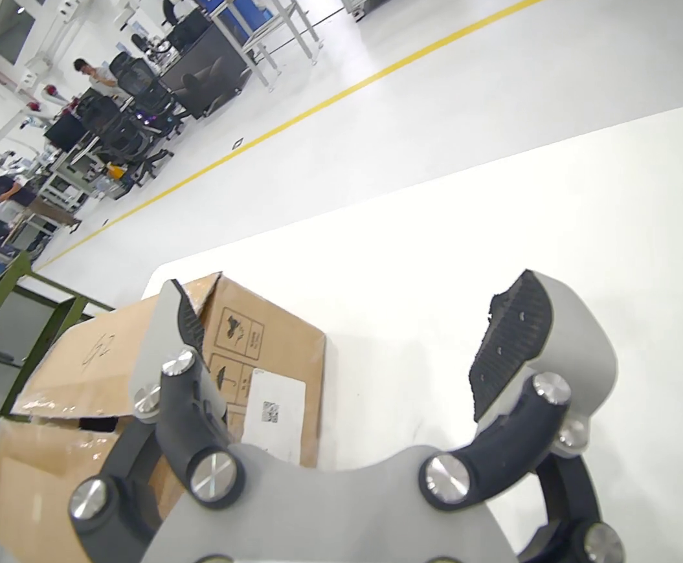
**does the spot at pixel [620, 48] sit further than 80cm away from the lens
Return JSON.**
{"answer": true}

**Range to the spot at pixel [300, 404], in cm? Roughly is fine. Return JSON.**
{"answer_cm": 31}

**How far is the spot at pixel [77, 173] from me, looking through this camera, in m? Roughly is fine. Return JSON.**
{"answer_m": 4.05}

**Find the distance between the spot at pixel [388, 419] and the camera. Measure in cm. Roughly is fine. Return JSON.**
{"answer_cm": 30}

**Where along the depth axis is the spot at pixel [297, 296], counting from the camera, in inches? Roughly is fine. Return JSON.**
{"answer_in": 17}

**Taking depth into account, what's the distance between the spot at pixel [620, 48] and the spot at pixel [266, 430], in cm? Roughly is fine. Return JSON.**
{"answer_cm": 166}

